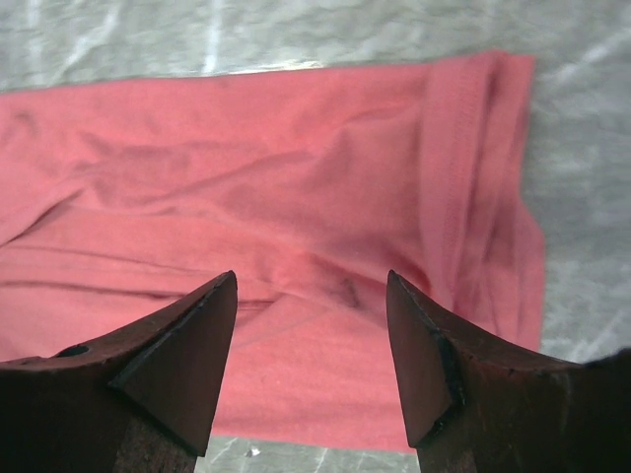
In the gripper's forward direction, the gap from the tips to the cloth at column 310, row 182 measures 0.069 m.
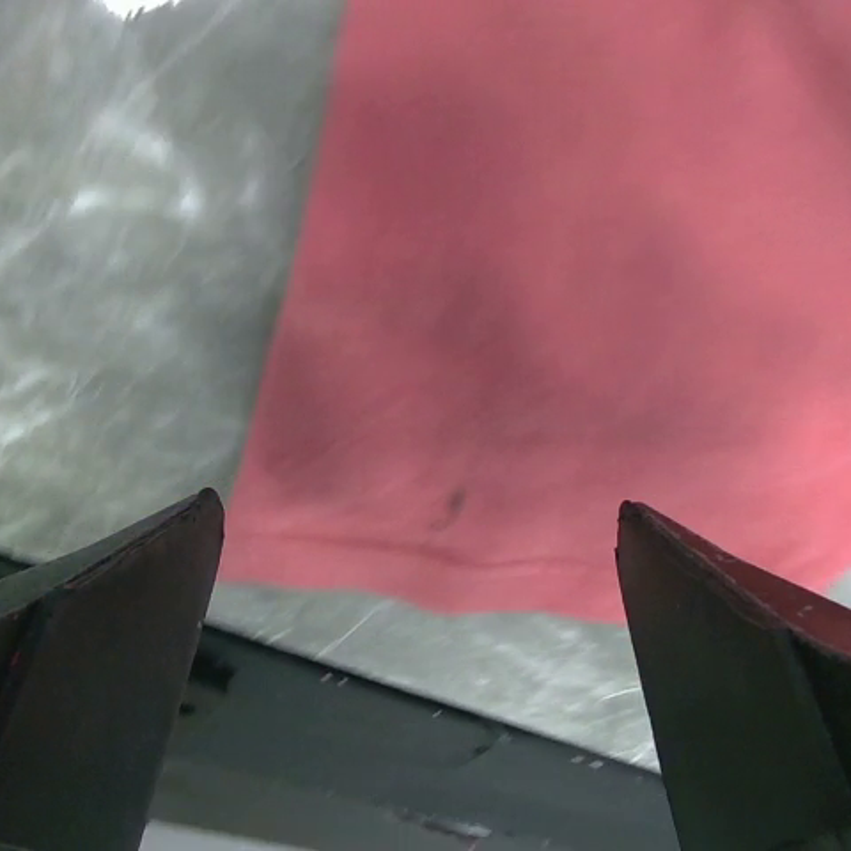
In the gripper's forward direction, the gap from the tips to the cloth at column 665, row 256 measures 0.042 m.
